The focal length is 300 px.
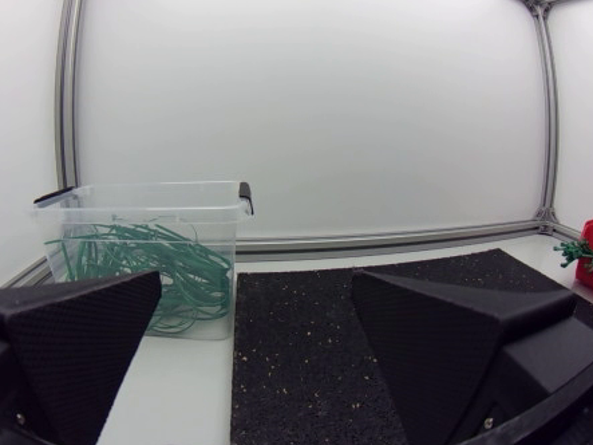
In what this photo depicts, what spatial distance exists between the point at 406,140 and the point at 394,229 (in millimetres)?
209

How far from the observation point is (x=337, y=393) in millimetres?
263

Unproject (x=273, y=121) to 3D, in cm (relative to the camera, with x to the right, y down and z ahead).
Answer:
(-4.3, -20.3, 58.7)

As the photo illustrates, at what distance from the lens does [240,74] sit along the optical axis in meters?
0.548

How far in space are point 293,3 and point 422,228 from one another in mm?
595

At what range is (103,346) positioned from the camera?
6.3 centimetres

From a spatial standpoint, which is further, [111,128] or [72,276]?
[111,128]

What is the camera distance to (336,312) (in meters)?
0.410

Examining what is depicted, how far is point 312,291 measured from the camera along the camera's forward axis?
0.468 metres

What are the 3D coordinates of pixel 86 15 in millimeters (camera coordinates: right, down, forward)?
(-457, -461, 437)

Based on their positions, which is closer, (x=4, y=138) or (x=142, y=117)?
(x=4, y=138)

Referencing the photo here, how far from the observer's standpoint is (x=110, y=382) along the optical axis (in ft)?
0.216

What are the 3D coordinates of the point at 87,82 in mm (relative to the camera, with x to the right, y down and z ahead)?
(-444, -299, 489)

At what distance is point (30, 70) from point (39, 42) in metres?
0.068

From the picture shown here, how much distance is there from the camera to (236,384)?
0.883 ft

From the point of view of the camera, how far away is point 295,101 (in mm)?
581

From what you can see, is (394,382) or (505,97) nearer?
(394,382)

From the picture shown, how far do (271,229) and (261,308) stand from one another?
0.258 m

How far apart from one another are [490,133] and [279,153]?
0.583m

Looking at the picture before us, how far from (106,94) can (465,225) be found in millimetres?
922

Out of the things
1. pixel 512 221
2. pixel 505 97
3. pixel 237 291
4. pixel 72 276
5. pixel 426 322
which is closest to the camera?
pixel 426 322

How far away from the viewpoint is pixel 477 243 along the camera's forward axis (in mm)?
706

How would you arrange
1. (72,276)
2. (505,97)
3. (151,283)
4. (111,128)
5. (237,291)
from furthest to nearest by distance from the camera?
1. (505,97)
2. (111,128)
3. (237,291)
4. (72,276)
5. (151,283)
